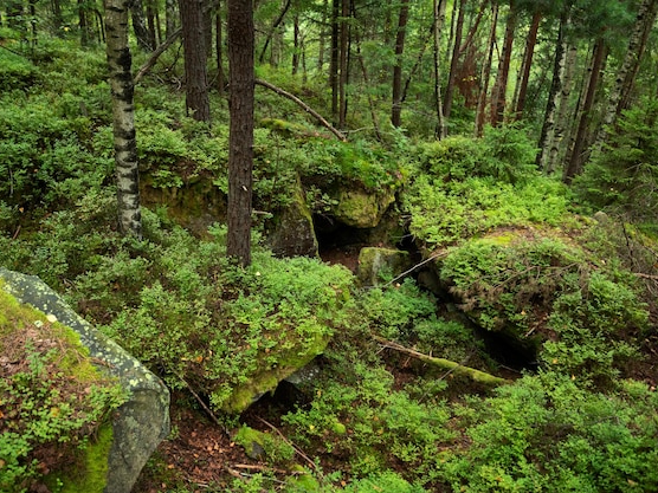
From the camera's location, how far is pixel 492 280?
7591 millimetres

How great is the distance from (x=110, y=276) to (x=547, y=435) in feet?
19.0

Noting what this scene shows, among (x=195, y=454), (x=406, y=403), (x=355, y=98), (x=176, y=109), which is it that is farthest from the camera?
(x=355, y=98)

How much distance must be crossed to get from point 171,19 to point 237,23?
12.6m

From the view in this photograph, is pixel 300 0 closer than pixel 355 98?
Yes

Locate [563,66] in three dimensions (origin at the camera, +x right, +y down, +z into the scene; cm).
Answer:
(756, -580, 1351)

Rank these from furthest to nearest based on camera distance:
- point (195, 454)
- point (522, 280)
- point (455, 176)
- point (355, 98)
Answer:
point (355, 98) → point (455, 176) → point (522, 280) → point (195, 454)

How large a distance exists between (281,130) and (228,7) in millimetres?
5188

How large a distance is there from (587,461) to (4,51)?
48.3 ft

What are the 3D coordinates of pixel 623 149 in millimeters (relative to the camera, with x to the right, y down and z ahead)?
(6983, -2309, 10012)

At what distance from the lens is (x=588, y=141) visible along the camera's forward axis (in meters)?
23.3

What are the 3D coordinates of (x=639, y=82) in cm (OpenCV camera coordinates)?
(1329, -705, 1806)

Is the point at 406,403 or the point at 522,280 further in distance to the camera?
the point at 522,280

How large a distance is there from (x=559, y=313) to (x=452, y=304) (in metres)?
2.12

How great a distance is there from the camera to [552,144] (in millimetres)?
15091

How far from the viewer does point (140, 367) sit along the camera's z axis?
3.61 metres

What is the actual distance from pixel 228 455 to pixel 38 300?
267cm

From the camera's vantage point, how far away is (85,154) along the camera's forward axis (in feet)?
24.0

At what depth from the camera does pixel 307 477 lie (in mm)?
4709

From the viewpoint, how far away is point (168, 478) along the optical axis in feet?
13.4

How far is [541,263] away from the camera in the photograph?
25.4 feet

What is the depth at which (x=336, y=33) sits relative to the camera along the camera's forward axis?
14.2 m

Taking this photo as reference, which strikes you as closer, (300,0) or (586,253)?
(586,253)
